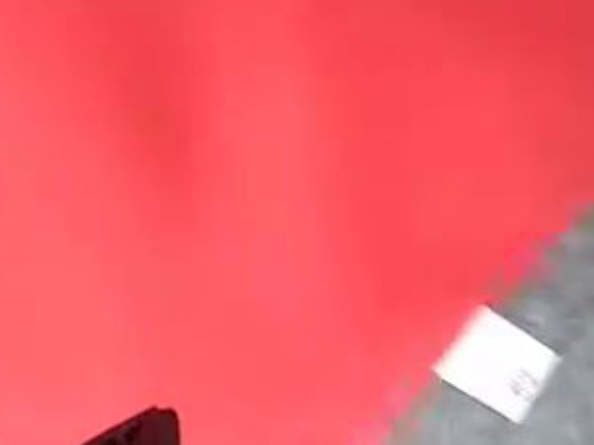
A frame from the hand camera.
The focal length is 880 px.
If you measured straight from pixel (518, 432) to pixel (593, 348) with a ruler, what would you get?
~2.4 centimetres
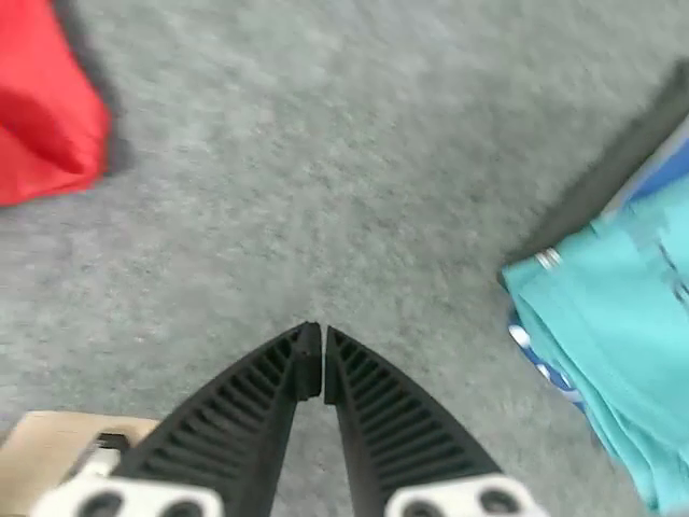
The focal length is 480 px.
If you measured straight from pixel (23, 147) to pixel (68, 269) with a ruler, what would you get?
~6.0 centimetres
